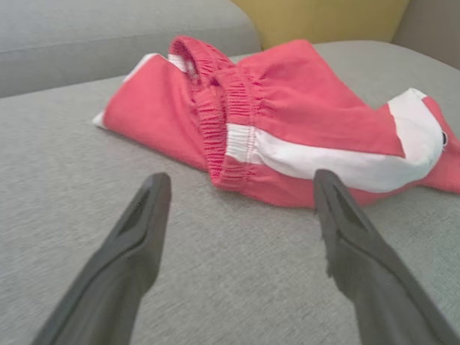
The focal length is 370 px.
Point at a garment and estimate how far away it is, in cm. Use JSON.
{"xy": [261, 120], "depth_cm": 21.6}
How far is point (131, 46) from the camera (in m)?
0.52
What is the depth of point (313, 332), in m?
0.17
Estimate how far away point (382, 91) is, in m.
0.40
